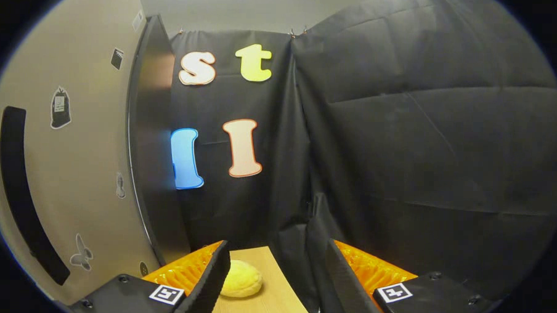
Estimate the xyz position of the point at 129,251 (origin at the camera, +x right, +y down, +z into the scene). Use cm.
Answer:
(-26.6, 18.9, 23.3)

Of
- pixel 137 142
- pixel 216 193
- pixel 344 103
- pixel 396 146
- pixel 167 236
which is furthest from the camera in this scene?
pixel 216 193

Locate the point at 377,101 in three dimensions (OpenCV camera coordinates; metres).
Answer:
(0.323, -0.206, 0.560)

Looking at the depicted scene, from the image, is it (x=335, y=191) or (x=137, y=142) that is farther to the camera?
(x=335, y=191)

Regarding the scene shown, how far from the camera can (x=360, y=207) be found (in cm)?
64.7

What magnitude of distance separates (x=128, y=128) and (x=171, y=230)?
1.104ft

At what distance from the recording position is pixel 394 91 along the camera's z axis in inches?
19.79

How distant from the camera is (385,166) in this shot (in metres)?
0.552

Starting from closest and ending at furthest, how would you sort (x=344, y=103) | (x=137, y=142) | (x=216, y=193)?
(x=137, y=142) → (x=344, y=103) → (x=216, y=193)

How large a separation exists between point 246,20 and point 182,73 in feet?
1.890

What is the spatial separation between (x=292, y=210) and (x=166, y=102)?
74.0 cm

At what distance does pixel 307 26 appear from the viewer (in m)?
0.971

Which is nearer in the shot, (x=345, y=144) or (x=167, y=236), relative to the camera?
(x=167, y=236)

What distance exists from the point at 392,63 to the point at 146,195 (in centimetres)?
78.8

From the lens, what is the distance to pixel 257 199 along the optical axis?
0.898 metres

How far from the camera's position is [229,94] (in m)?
0.864

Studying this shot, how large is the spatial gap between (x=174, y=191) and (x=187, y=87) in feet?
1.817

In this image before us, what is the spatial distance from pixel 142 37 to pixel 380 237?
94.5 centimetres

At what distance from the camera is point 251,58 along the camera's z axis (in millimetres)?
897

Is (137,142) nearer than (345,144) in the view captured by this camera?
Yes

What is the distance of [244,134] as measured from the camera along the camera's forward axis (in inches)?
34.77

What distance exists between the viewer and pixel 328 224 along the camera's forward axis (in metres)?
0.805

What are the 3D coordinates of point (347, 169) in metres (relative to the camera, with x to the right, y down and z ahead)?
(0.258, 0.053, 0.702)
